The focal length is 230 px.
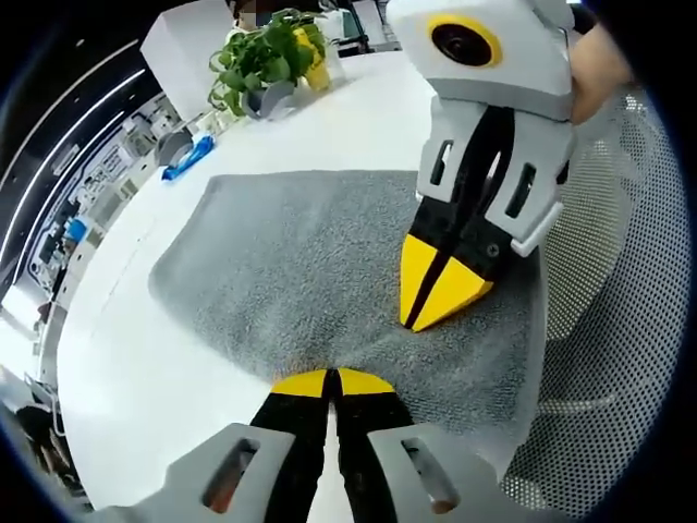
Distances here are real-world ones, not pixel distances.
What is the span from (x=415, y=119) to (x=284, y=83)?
1.078 feet

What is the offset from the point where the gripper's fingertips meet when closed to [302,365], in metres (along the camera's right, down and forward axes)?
(-0.019, 0.007, -0.002)

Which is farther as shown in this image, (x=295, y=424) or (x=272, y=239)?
(x=272, y=239)

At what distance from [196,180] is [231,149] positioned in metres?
0.100

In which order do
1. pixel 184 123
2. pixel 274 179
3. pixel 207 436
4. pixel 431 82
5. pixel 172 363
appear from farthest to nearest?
pixel 184 123 > pixel 274 179 > pixel 172 363 > pixel 207 436 > pixel 431 82

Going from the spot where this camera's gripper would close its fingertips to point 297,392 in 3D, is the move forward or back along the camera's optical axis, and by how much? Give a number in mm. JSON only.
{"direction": "back", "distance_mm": 42}

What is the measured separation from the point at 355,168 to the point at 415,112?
0.178m

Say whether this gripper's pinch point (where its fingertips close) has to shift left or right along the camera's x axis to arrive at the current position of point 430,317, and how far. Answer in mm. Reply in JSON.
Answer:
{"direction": "right", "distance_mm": 48}

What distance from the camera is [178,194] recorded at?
1.240ft

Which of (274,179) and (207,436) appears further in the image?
(274,179)

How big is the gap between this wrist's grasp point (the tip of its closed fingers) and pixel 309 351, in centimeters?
1.5

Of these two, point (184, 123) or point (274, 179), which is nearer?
point (274, 179)

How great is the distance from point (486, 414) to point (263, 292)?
162 mm

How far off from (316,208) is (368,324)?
0.111 m

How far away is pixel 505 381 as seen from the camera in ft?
0.286

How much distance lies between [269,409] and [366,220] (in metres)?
0.141

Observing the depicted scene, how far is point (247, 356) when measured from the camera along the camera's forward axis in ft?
0.444

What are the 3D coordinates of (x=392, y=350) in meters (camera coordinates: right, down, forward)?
(0.028, 0.046, 0.116)

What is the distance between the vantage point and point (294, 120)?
39.6 centimetres

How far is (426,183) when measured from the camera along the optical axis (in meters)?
0.109

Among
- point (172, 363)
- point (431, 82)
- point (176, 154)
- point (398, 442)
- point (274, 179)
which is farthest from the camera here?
point (176, 154)

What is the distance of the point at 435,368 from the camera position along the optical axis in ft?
0.342

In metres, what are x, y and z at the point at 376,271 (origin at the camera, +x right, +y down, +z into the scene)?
(0.023, 0.004, 0.146)

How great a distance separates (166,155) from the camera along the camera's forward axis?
40.9 cm

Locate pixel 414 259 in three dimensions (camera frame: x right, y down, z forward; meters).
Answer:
(0.038, -0.003, 0.113)

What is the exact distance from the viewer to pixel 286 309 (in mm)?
146

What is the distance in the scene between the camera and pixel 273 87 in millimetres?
380
